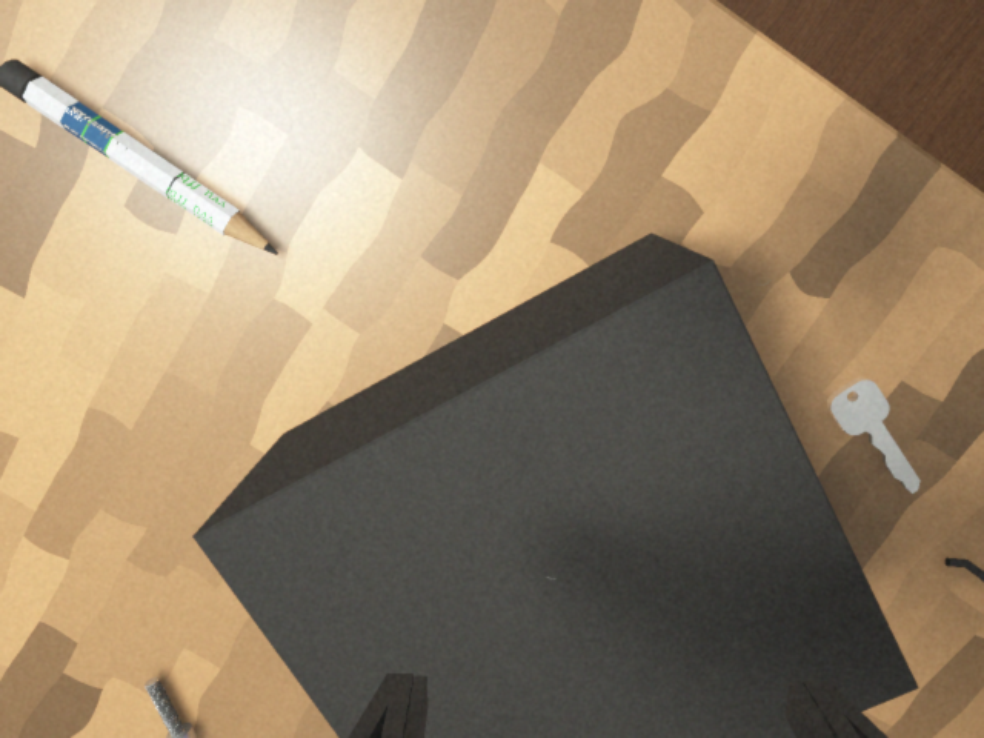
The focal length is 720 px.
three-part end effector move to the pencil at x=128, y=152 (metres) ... 0.142 left, 0.090 up and 0.146 forward
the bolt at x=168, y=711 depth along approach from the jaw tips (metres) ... 0.147
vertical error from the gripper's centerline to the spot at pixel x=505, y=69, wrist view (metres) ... 0.116 up
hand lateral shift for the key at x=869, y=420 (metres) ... 0.117 right
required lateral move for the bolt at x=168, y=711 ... left
